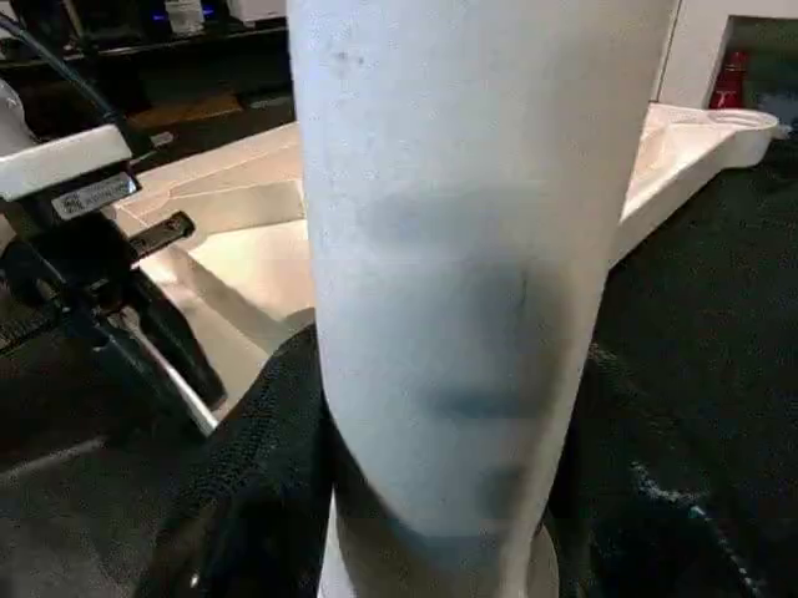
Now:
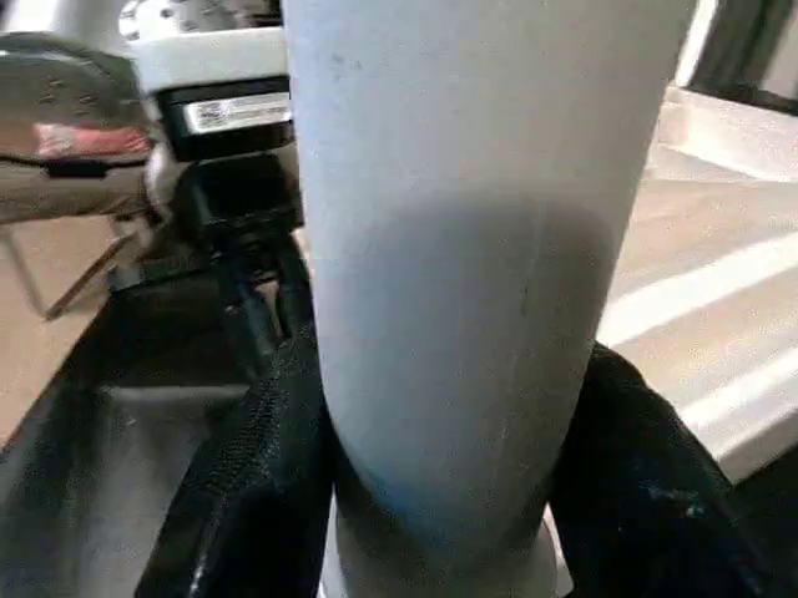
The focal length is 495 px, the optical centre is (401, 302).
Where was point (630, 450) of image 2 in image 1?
on the gripper
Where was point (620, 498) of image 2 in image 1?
on the gripper
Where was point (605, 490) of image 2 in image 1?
on the gripper
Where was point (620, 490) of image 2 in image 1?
on the gripper
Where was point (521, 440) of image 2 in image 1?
on the gripper
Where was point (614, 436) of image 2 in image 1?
on the gripper
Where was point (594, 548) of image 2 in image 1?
on the gripper
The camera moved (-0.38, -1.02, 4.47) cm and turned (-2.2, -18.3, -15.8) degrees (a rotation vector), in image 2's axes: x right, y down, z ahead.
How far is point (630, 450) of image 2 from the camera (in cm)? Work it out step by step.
Match in image 1: it moves with the camera, so can't triangulate
Estimated depth ≈ 6.3 cm
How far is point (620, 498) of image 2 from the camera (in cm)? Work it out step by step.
Match in image 1: it moves with the camera, so can't triangulate
Estimated depth ≈ 6.2 cm
